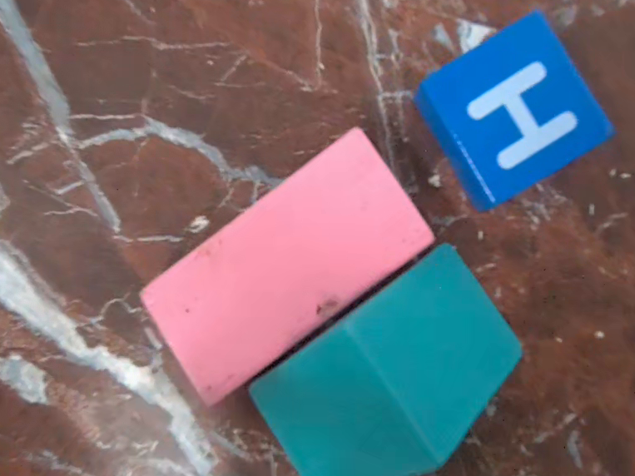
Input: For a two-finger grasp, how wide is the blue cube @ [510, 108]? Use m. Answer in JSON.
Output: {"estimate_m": 0.031}
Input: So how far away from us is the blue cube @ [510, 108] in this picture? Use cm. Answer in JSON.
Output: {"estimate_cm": 12.0}
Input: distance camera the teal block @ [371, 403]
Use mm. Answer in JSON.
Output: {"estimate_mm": 112}
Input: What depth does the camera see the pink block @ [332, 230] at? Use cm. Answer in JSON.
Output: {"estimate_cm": 12.5}
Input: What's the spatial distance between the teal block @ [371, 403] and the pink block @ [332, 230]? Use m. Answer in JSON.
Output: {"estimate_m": 0.035}
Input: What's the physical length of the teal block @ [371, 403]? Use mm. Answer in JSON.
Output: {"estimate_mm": 57}
